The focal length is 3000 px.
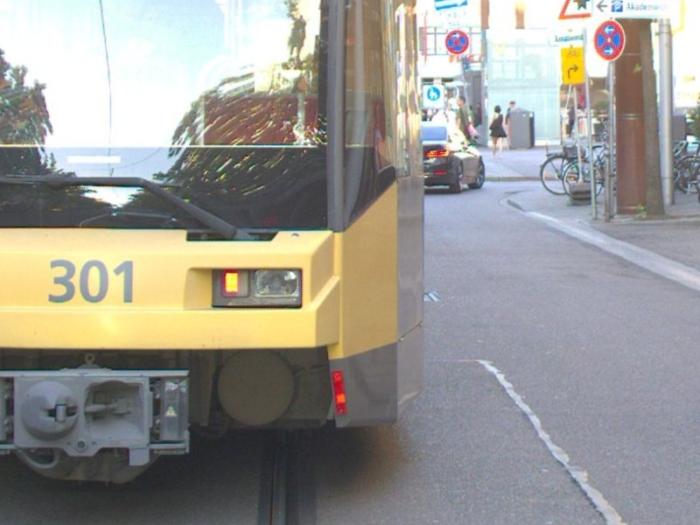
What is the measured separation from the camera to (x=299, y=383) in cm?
1133

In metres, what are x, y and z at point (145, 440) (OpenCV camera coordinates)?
(-0.71, 0.62, 10.53)

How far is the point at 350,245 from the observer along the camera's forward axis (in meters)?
10.9

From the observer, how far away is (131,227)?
1084 centimetres

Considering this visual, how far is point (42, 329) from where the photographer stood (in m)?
10.6

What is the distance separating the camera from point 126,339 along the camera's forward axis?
10663mm

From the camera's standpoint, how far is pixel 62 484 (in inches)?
417

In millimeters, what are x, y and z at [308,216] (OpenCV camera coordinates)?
(-151, -168, 11014)

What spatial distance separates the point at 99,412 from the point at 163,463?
0.28 m

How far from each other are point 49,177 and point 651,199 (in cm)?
3539

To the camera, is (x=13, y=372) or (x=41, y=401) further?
(x=13, y=372)

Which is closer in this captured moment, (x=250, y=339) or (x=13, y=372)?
(x=250, y=339)

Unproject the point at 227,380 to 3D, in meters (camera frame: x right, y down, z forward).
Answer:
(-0.47, 0.44, 11.42)

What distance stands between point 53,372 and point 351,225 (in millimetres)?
1336

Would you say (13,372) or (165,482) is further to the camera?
(13,372)

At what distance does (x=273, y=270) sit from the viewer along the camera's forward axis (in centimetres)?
1072

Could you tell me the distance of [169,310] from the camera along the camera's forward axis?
35.0 feet

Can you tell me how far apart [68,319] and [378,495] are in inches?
54.9

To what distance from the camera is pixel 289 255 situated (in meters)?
10.8

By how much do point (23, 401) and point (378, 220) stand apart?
1.47m

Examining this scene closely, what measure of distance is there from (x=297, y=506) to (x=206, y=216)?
3.97 ft
